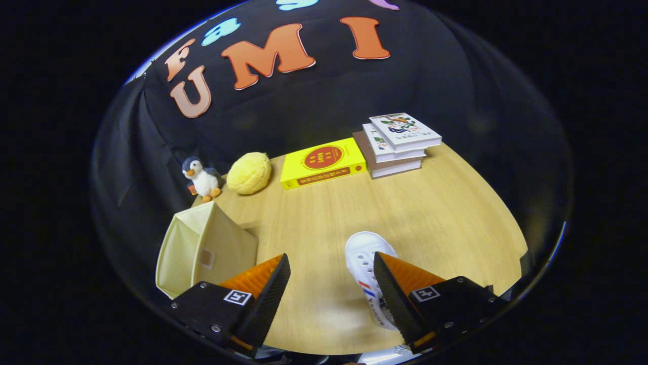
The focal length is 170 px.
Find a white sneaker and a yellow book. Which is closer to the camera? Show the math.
White sneaker: pixel (365, 242), depth: about 26.8 cm
Yellow book: pixel (329, 161), depth: about 50.4 cm
Compare the depths: 26.8 < 50.4
Closer to the camera: white sneaker
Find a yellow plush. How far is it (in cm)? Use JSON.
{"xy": [248, 175], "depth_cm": 48.9}
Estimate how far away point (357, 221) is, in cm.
36.4
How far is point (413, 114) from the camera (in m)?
0.625
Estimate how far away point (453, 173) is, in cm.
39.0
